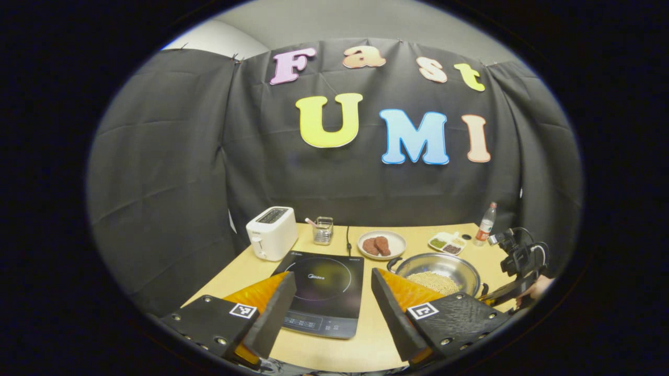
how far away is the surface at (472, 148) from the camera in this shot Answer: It's roughly 68.5 centimetres from the lens.
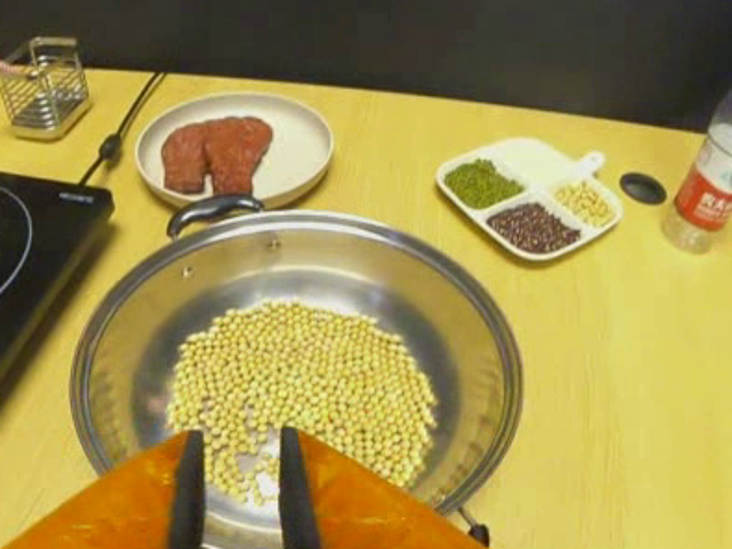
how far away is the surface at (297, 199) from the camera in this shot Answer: It's roughly 56.1 centimetres from the lens.
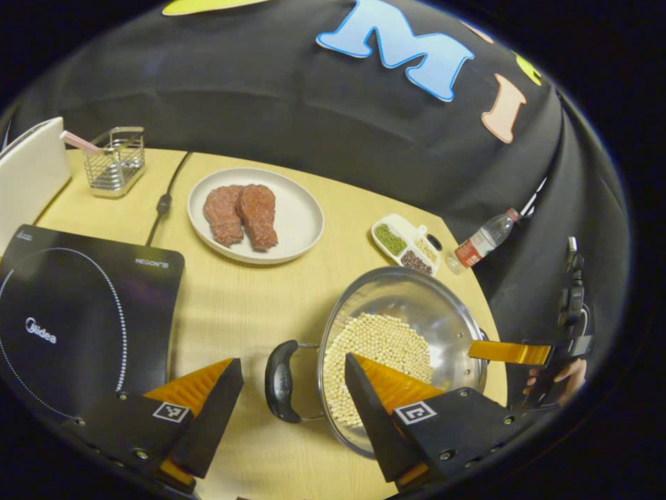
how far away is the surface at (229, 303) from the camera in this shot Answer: It's roughly 22.7 centimetres from the lens.
